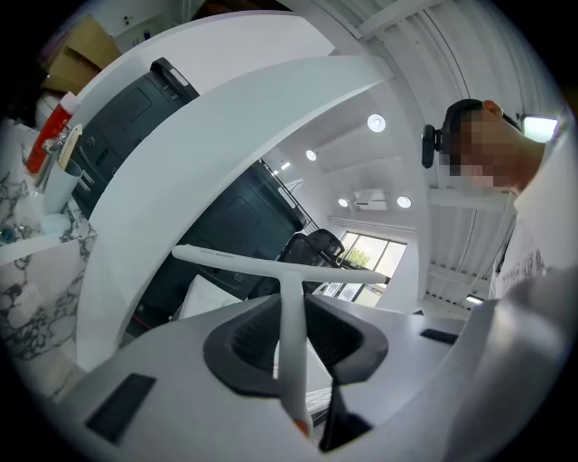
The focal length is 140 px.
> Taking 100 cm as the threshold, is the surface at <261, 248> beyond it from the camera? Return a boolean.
False
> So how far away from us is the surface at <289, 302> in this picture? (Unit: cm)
10.4 cm.
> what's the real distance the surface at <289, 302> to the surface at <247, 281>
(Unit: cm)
I'd say 65.7 cm.
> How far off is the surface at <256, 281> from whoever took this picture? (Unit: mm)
Somewhere near 732 mm.
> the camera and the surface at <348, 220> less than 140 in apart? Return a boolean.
False
